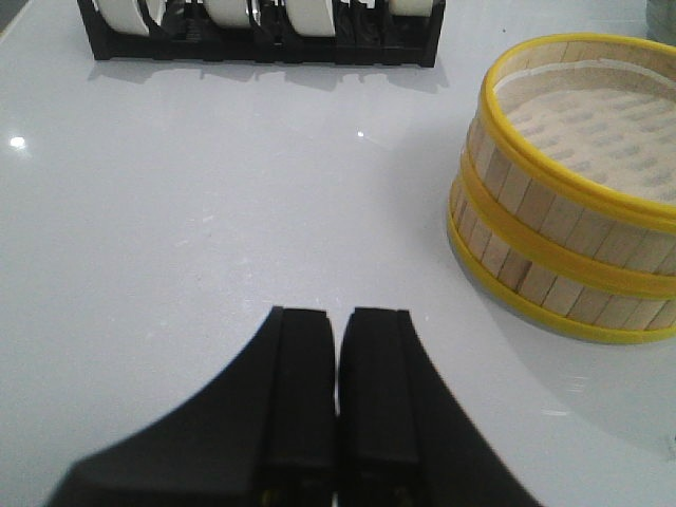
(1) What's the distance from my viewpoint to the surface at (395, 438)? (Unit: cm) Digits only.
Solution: 7.6
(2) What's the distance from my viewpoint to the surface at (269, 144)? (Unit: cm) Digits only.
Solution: 51.5
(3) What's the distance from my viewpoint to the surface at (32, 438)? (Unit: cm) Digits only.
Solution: 30.9
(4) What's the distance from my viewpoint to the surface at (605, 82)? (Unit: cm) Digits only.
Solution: 44.0
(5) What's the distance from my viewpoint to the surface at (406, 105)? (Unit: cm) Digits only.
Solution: 57.6
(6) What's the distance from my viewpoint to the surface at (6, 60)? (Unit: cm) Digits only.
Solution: 59.4
